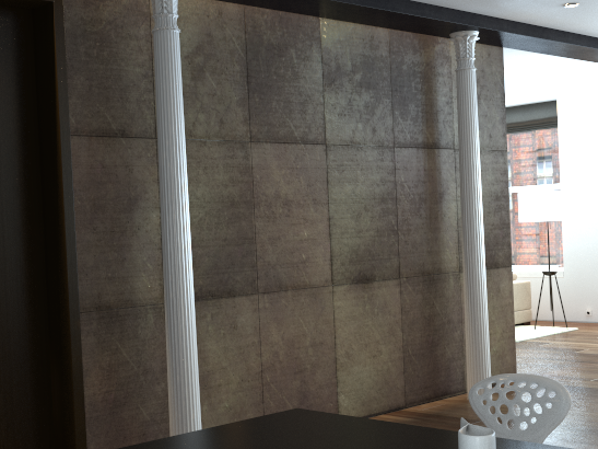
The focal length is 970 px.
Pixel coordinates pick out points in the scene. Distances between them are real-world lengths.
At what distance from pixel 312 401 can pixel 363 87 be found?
91.7 inches

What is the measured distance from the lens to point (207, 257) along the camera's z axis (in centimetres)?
611

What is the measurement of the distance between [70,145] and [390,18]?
2711mm

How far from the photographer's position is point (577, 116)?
12.9 meters

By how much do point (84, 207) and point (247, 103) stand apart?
145cm

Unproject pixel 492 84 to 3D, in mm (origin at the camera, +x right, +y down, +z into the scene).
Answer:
(1655, -1192, 8397)

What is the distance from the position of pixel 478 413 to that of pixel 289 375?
2982 millimetres

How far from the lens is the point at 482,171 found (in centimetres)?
826

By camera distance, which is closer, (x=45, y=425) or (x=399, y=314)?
(x=45, y=425)

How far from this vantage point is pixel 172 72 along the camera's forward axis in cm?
560

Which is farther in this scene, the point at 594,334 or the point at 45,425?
the point at 594,334

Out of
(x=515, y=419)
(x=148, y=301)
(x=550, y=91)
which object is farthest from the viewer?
(x=550, y=91)

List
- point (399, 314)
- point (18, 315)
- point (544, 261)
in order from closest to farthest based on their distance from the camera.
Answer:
point (18, 315), point (399, 314), point (544, 261)

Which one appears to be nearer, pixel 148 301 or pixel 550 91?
pixel 148 301

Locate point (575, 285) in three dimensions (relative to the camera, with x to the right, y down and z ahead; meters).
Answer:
(3.66, 0.81, 12.95)

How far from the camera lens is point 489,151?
8338mm

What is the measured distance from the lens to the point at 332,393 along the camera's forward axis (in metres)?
6.88

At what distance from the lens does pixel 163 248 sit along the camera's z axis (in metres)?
5.62

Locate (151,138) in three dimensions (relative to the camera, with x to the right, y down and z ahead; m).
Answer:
(-0.89, -0.52, 5.84)

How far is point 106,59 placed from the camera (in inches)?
222

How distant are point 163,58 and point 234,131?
34.5 inches

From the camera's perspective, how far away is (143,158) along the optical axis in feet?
19.0

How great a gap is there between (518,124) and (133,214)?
9.08 meters
